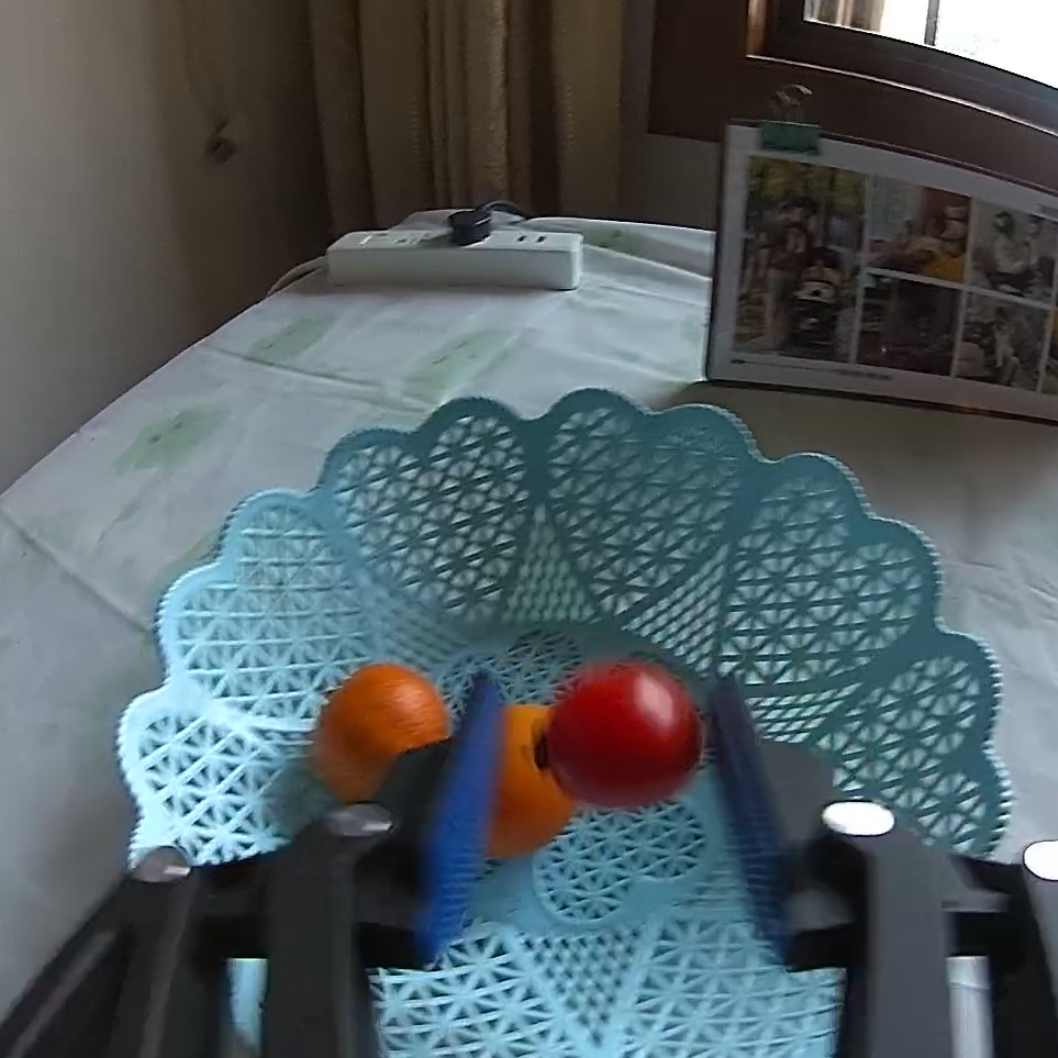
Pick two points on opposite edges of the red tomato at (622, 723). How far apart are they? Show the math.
Actual size ≈ 2.5 cm
Endpoints: (622, 660), (622, 808)
Apparent size = 808 - 660 = 148 px
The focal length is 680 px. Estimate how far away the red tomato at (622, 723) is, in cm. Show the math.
Distance = focal length · actual size / apparent size = 680 · 2.5 / 148 = 11.5 cm
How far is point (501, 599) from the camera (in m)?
0.23
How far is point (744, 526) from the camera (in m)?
0.22
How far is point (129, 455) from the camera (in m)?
0.29
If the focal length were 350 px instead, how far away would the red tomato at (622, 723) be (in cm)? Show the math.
Distance = focal length · actual size / apparent size = 350 · 2.5 / 148 = 5.9 cm
